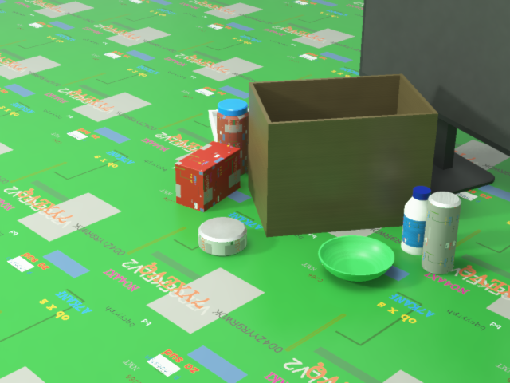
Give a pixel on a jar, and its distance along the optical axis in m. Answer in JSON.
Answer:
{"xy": [234, 128], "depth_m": 1.794}

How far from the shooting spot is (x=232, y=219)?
162.2cm

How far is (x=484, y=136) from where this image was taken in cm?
171.3

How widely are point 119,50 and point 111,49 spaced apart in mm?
29

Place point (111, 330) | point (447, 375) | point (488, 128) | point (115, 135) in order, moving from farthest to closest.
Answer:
point (115, 135) > point (488, 128) > point (111, 330) > point (447, 375)

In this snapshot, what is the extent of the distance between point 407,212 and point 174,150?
603 millimetres

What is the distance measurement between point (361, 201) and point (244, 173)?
0.31 meters

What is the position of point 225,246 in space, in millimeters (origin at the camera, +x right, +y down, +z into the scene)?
(-51, 94, 1562)

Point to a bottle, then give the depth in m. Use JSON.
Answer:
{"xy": [415, 221], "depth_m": 1.556}

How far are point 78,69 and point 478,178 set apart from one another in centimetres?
112.2

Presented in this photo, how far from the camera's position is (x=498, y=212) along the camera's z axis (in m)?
1.72

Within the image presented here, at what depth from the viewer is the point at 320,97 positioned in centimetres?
174.1

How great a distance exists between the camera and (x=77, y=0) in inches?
117.58

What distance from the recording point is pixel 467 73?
171.5cm

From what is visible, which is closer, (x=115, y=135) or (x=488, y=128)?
(x=488, y=128)

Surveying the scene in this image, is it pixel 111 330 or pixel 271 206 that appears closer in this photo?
pixel 111 330

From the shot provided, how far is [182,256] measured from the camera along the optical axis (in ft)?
5.17

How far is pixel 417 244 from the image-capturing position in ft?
5.17

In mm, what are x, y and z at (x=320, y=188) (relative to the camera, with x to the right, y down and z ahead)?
(116, -5, 1609)
